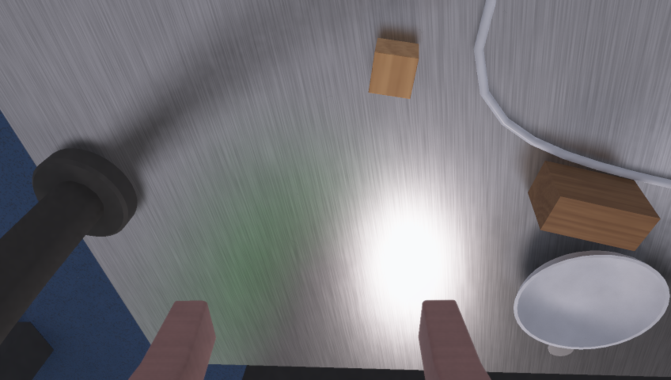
between the block at pixel (394, 68) and the coin at pixel (559, 351) which is further from camera
Use a full sentence.
Seen from the camera, of the block at pixel (394, 68) and the coin at pixel (559, 351) the further one is the coin.
Figure out whether point (625, 81) or point (665, 229) is nearer the camera. Use a full sentence.
From the camera's viewpoint, the closer of point (665, 229) and point (625, 81) is point (625, 81).
What distance is the bowl at pixel (590, 300) from the camera at? Use a full sentence.
The distance from the camera to the bowl at pixel (590, 300) is 41.9 cm.
Now find how far the coin at pixel (559, 351) is from the bowl at pixel (590, 300). Use a full sentence.
The bowl at pixel (590, 300) and the coin at pixel (559, 351) are 8.2 cm apart.
At what distance from the camera does point (625, 59) appear? Use a full sentence.
The distance between the lens and point (625, 59) is 29.5 cm.
Is point (222, 193) located more distant from the camera compared to point (421, 4)? (yes/no)
Yes.
Less than 24 cm from the camera: is that where point (354, 206) is? (yes/no)
No.
How far does the camera sit from point (296, 41)? Use a full sentence.
The z-distance from the camera to point (296, 41) is 31.9 cm.
